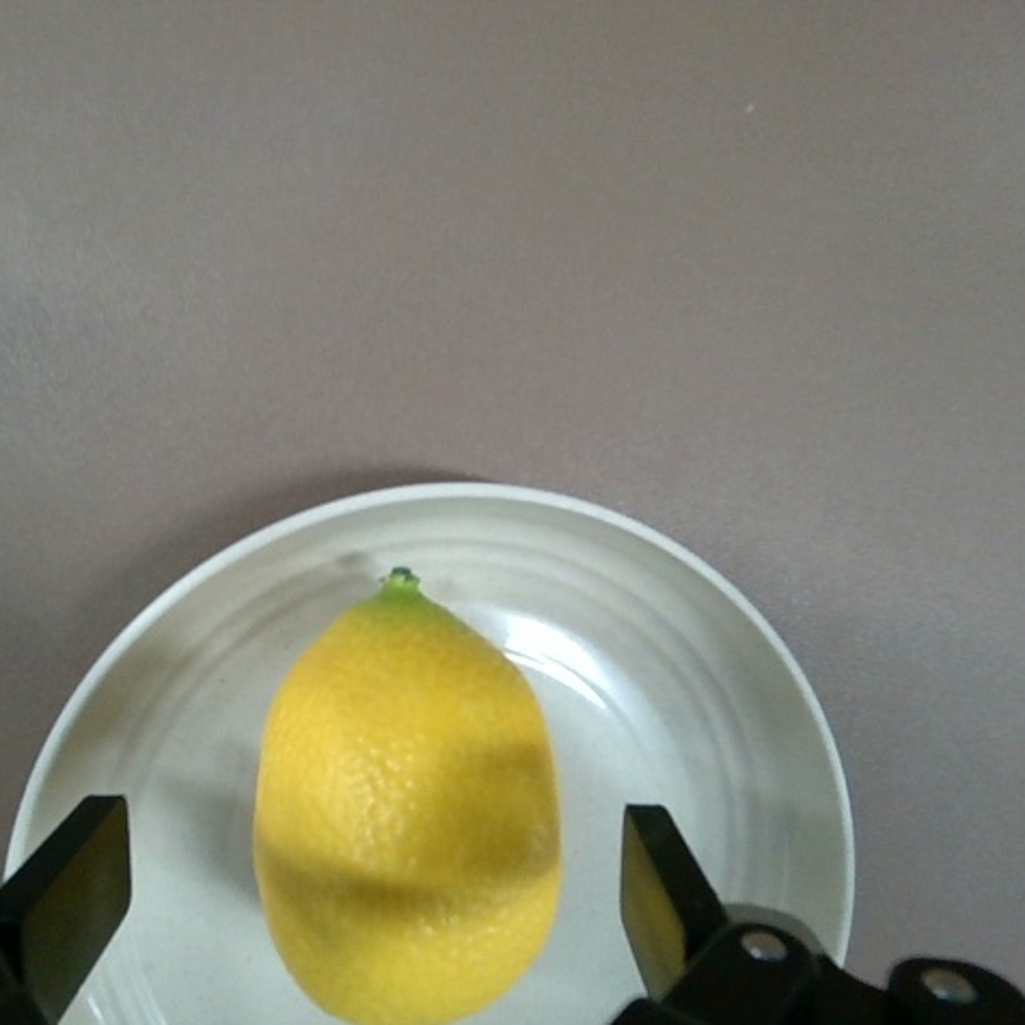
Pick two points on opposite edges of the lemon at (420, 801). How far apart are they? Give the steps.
Actual size ≈ 5.8 cm
Edge pixels: (255, 801), (557, 801)
Apparent size = 557 − 255 = 302 px
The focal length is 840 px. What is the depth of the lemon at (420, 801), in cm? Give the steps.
Depth = focal length × actual size ÷ apparent size = 840 × 5.8 ÷ 302 = 16.1 cm
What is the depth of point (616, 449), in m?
0.215
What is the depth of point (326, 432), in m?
0.205
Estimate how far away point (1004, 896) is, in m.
0.241
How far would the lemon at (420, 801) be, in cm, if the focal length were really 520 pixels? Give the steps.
Depth = focal length × actual size ÷ apparent size = 520 × 5.8 ÷ 302 = 10.0 cm
